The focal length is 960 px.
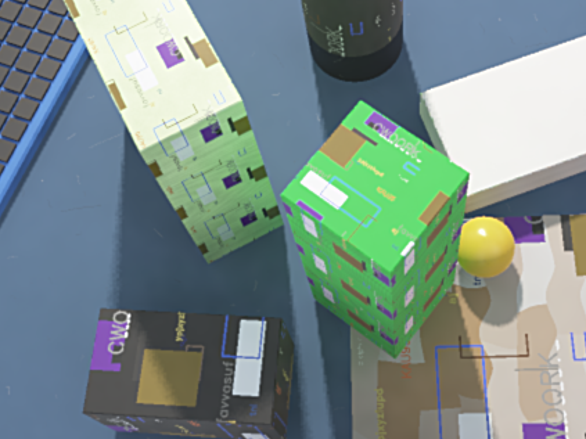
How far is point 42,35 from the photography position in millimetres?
788

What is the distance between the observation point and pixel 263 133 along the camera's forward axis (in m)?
0.75

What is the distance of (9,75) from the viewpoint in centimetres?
78.1

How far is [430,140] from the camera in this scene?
2.413 feet

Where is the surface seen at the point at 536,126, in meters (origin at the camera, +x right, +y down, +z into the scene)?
(0.177, -0.067, 0.691)

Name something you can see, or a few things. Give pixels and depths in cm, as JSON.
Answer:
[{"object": "keyboard", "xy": [15, 10], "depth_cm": 79.9}, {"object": "box", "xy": [571, 107], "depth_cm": 69.4}]

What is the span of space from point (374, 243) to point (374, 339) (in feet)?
0.61

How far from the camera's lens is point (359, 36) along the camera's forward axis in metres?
0.70

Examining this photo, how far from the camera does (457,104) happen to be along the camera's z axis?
70.5 cm

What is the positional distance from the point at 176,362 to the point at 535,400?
244 mm

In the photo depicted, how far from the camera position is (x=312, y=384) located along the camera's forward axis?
2.229 ft

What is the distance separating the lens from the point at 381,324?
0.61m

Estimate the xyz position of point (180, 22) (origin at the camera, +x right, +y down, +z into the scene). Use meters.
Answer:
(-0.065, -0.115, 0.561)
